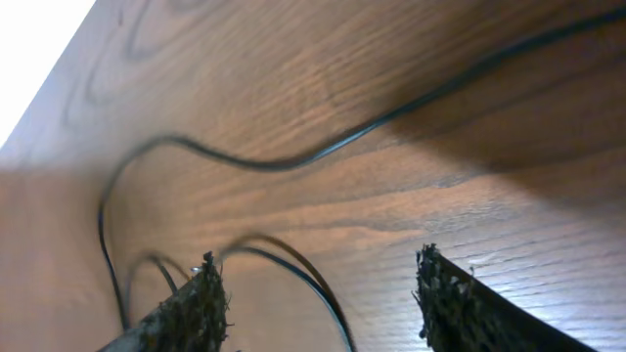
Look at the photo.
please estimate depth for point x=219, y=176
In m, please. 0.255 m.
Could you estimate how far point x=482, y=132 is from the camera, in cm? 14.7 cm.
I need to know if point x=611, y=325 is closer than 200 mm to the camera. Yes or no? Yes.
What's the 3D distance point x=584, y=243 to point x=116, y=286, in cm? 42.0 cm.
